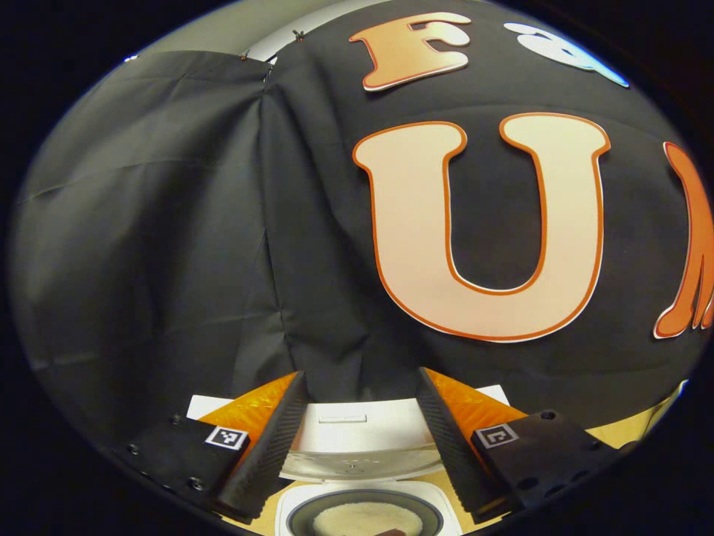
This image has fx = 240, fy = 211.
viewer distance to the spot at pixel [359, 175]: 36cm
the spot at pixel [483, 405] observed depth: 9cm
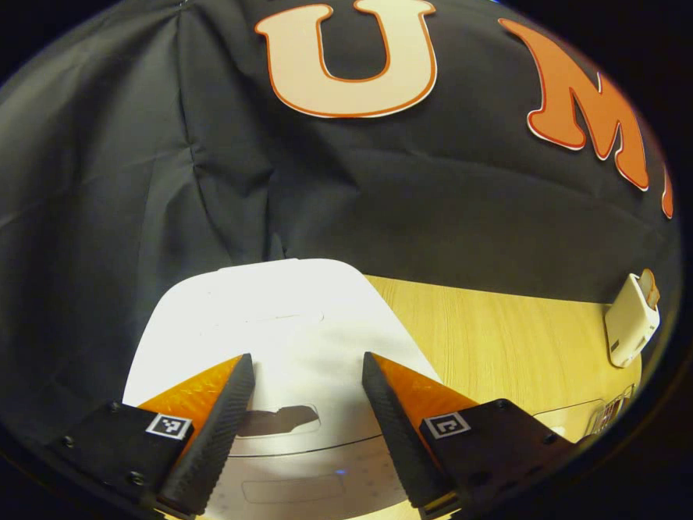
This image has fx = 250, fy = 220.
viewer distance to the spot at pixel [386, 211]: 30cm
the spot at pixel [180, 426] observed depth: 6cm
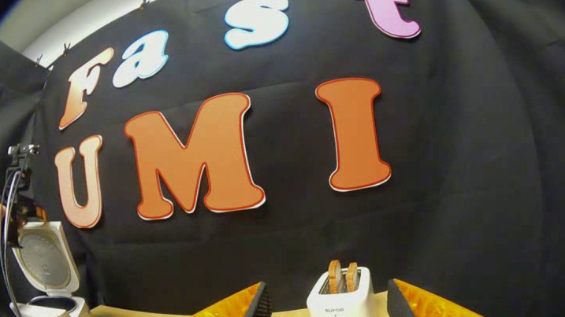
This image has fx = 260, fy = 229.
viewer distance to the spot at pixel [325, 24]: 64cm
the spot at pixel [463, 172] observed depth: 51cm
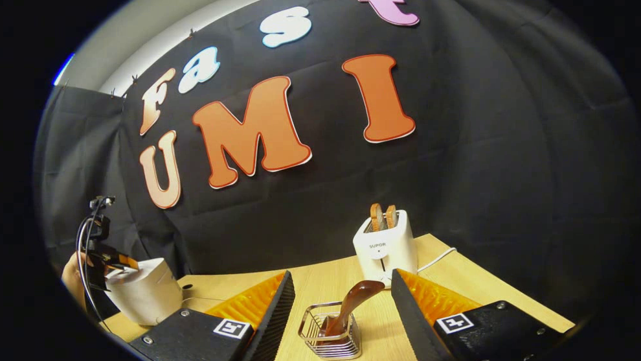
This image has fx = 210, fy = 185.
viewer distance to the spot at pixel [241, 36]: 57cm
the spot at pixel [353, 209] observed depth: 59cm
